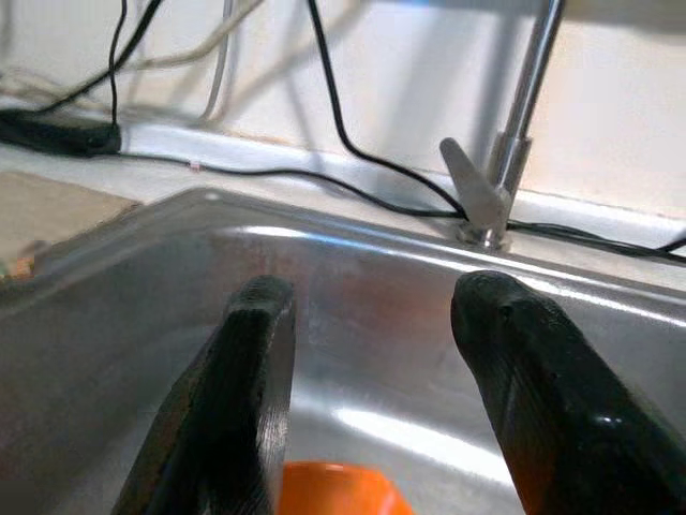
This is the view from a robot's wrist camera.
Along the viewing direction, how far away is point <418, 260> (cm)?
Approx. 32.7 cm

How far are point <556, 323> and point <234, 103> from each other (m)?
Approx. 0.430 m

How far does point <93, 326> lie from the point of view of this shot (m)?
Approx. 0.267 m

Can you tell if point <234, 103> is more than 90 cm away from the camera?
No

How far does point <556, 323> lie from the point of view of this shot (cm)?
Approx. 7.2 cm

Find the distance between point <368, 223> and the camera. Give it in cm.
Approx. 36.2 cm

